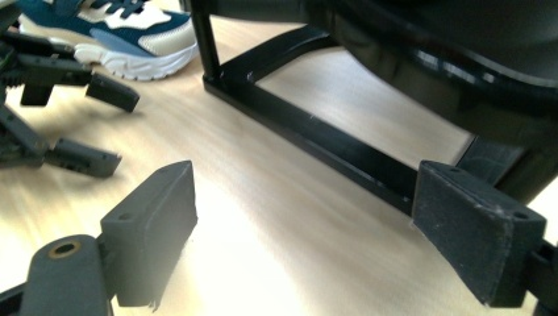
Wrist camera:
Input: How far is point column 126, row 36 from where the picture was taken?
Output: 0.282 m
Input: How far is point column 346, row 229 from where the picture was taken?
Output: 0.177 m
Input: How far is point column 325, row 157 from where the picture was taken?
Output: 0.209 m
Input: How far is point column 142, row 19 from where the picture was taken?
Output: 0.290 m
